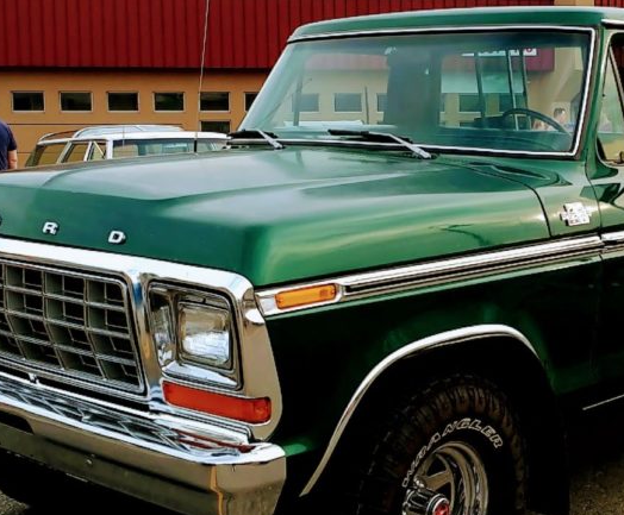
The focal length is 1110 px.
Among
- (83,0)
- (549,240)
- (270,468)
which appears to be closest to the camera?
(270,468)

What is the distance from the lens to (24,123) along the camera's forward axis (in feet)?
85.1

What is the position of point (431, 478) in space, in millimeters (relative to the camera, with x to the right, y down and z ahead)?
(368, 681, 3394)

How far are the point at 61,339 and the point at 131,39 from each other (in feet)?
75.3

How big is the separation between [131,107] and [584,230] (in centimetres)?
2327

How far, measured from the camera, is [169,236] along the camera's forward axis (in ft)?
9.83

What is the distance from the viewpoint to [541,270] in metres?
3.60

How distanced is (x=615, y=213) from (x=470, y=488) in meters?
1.14

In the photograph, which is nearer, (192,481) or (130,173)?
(192,481)

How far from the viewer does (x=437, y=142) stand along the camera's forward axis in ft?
13.8

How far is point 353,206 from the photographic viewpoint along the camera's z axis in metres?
3.22

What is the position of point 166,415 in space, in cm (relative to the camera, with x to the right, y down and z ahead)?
(-39, 43, 304)

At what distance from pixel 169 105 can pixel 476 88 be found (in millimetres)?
22728

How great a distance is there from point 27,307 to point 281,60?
206cm

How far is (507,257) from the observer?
3.48 meters

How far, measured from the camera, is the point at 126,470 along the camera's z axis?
302cm

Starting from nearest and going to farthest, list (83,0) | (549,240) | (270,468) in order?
(270,468) → (549,240) → (83,0)

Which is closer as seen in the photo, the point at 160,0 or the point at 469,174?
the point at 469,174

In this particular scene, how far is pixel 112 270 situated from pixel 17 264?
455mm

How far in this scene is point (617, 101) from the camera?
164 inches

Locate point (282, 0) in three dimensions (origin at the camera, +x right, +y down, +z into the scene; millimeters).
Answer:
(-655, -5888, 25659)

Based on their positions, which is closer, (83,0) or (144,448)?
(144,448)

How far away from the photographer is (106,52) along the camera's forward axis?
25.5 metres
